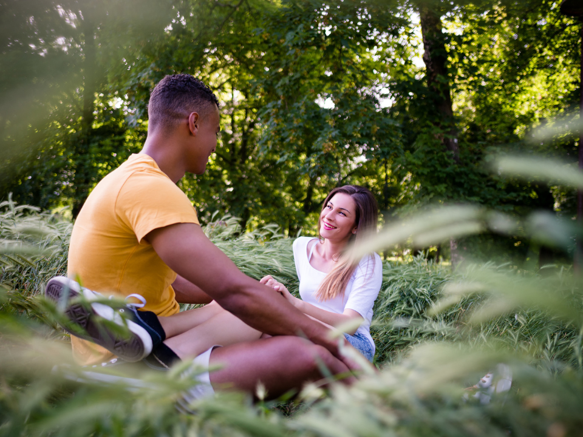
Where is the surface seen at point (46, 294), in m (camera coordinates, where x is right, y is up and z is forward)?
(-0.69, -0.21, 1.06)

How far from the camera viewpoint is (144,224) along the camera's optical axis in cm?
116

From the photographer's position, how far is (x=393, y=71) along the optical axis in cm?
681

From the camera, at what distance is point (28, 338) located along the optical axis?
0.56 meters

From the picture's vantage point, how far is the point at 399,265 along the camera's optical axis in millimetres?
4082

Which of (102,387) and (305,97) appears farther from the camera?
(305,97)

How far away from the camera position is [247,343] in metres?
1.33

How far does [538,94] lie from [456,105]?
167cm

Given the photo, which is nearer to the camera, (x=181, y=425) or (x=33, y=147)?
(x=181, y=425)

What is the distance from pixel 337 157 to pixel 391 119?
986mm

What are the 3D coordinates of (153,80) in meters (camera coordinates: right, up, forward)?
(-1.99, 1.99, 5.47)

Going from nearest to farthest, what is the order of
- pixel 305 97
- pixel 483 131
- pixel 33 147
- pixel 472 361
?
1. pixel 472 361
2. pixel 33 147
3. pixel 305 97
4. pixel 483 131

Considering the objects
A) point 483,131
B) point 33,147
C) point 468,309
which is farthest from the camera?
point 483,131

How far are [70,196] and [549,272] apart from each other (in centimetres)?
688

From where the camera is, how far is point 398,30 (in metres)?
5.48

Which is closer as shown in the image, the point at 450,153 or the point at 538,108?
the point at 450,153

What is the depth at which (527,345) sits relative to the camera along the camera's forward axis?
2.32 meters

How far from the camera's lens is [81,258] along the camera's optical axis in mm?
1286

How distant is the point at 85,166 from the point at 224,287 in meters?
6.13

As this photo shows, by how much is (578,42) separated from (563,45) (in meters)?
0.25

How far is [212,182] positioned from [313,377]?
20.5 feet

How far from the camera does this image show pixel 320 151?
17.3ft

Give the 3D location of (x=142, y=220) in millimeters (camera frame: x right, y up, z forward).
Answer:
(-460, -5, 1170)
